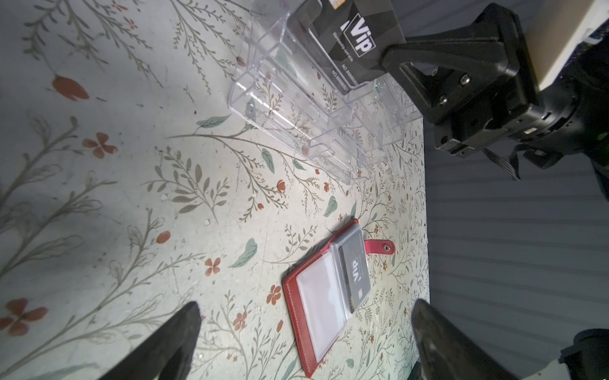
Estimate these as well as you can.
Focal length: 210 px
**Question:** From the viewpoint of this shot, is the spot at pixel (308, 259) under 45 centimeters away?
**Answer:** Yes

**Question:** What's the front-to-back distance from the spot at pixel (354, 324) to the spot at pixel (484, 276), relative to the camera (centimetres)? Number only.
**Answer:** 32.5

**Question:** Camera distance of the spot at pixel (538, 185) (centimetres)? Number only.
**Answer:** 57.3

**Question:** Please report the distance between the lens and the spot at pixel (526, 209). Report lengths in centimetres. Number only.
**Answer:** 58.4

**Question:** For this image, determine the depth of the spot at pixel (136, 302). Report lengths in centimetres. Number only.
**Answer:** 11.7

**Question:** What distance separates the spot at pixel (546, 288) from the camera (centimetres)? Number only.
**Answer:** 55.0

